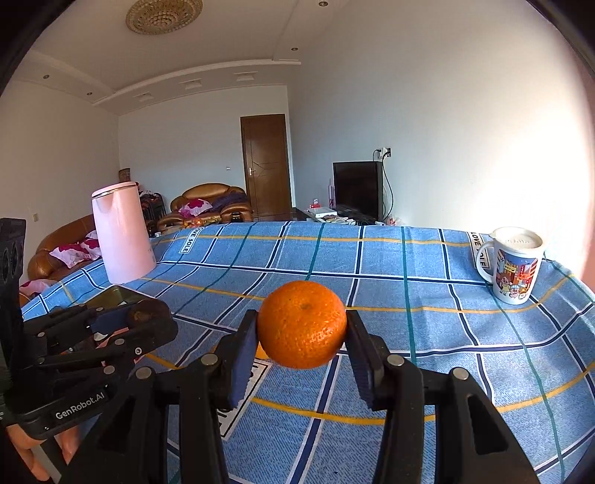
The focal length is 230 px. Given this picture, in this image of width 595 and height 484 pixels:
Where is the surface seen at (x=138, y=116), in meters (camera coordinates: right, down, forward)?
(-3.183, -2.746, 3.004)

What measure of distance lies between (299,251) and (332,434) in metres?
0.320

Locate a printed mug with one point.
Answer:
(514,266)

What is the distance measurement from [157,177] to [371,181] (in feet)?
12.949

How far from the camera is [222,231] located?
1.644 feet

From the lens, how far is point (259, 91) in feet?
11.744

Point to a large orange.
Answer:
[302,328]

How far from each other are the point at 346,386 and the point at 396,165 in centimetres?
166.1

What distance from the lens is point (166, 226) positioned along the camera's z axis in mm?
3103

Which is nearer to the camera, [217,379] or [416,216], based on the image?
[217,379]

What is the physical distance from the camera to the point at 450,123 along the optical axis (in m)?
0.897

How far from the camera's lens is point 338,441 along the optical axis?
0.125 m

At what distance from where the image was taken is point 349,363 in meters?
0.201

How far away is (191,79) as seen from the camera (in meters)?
2.664

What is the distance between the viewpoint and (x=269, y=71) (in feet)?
9.739

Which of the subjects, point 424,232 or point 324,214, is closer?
point 424,232

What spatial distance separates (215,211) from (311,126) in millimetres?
1920

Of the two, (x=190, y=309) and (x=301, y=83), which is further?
(x=301, y=83)

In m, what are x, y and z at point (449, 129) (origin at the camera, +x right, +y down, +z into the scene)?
(0.829, -0.707, 0.925)
